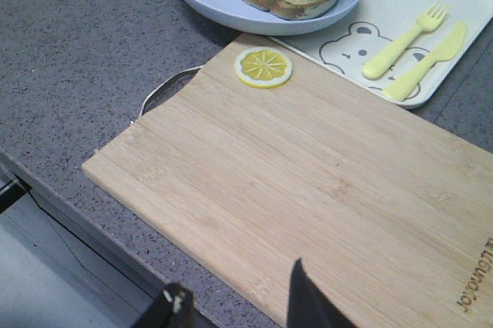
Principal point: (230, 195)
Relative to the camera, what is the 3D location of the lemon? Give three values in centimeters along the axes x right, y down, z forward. (3.2, -12.8, 42.5)
